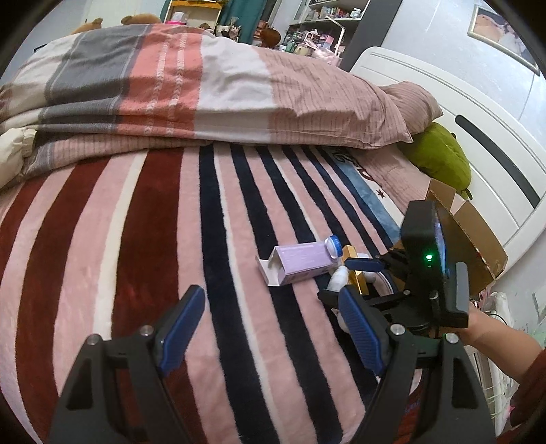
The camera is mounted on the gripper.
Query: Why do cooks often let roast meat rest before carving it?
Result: Resting helps the meat hold on to its juices when it is cut.
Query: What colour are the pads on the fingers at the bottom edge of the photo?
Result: Blue
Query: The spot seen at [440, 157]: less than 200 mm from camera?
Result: No.
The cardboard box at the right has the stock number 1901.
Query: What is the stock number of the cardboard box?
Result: 1901
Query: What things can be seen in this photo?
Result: There is a bed with striped covers, a folded striped blanket, pillows, a small lilac box, a cardboard box, and a hand with a black camera device.
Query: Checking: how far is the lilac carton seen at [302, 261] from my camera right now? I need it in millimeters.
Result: 248 mm.
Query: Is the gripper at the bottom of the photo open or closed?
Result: The gripper is open, with its two fingers apart.
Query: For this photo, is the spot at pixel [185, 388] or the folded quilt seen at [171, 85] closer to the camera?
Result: The spot at pixel [185, 388].
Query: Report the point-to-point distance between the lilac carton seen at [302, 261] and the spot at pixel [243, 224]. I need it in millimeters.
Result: 100 mm.
